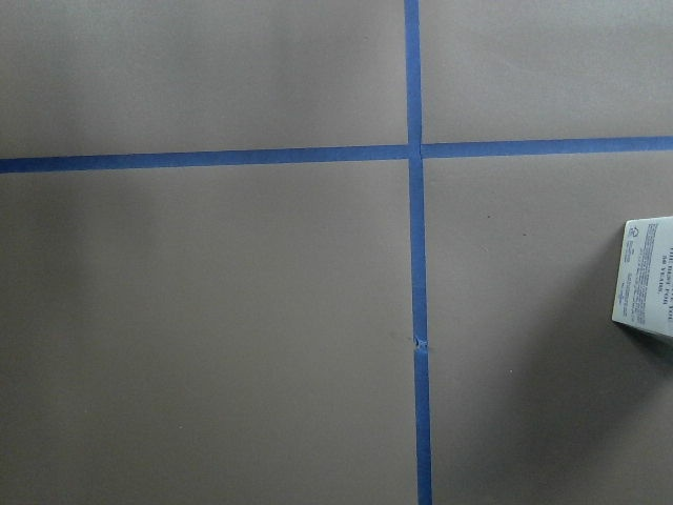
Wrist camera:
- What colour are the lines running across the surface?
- The lines are blue.
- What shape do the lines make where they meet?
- A cross
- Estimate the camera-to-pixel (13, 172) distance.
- I'd say 13 inches.
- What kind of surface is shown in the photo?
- A plain, flat, greyish-brown surface
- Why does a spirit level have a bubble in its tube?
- The bubble settles in the middle when the tool is level, so it shows whether a surface is even.
